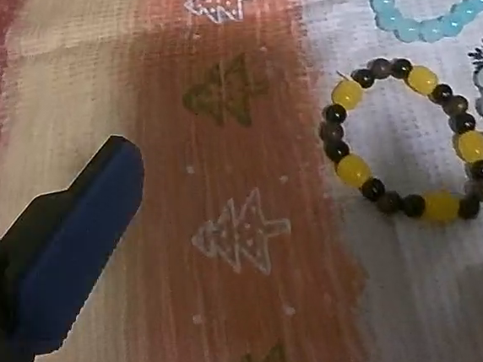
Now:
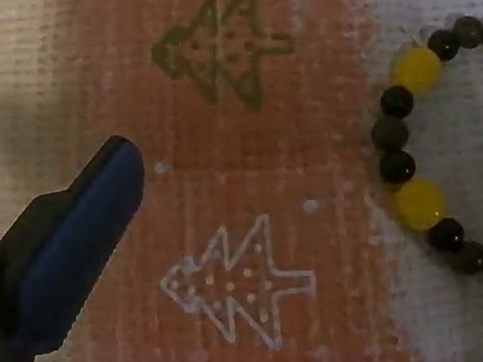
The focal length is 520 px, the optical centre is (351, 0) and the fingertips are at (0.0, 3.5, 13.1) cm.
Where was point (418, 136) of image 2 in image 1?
[352, 133]
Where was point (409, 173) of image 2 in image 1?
[342, 153]
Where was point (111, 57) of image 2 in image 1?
[155, 108]
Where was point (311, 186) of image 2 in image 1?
[284, 167]
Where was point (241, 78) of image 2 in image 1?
[238, 110]
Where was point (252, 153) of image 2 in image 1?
[246, 153]
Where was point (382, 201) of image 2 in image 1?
[330, 172]
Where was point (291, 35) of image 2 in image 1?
[267, 82]
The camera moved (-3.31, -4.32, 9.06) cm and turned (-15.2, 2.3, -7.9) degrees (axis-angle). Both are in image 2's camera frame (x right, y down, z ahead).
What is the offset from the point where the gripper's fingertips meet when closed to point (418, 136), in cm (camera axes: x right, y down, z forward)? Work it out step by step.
In image 1: (352, 133)
Lens distortion: small
With the camera's turn undone = (352, 133) rotated by (15.2, -2.3, 7.9) degrees = (323, -10)
Parallax in y = -10 - 136 = -146 px
Pixels from centre = -10 - 0 = -10 px
Depth = (focal length * move down - pixels from centre * move ahead) / parallax = (520 * (-4.32) - (-10) * 9.06) / (-146) = (-2246.4 - (-90.6)) / (-146) = -2155.8 / (-146) = 14.8 cm
Right of the camera ≈ 2.0 cm
Down from the camera ≈ 4.0 cm
From the fingertips = (right, down, depth) - fingertips = (2.0, 4.0, 14.8) - (0.0, 3.5, 13.1) = (2.0, 0.5, 1.7) cm
Between the fingers? no
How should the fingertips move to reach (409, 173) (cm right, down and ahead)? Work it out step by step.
In image 1: (342, 153)
Lens distortion: small
With the camera's turn undone = (342, 153) rotated by (15.2, -2.3, 7.9) degrees = (311, 7)
Parallax in y = 7 - 173 = -166 px
Pixels from centre = 7 - 0 = 7 px
Depth = (focal length * move down - pixels from centre * move ahead) / parallax = (520 * (-4.32) - 7 * 9.06) / (-166) = (-2246.4 - 63.42) / (-166) = -2309.82 / (-166) = 13.9 cm
Right of the camera ≈ 1.6 cm
Down from the camera ≈ 4.8 cm
From the fingertips = (right, down, depth) - fingertips = (1.6, 4.8, 13.9) - (0.0, 3.5, 13.1) = (1.6, 1.3, 0.8) cm
Between the fingers? maybe
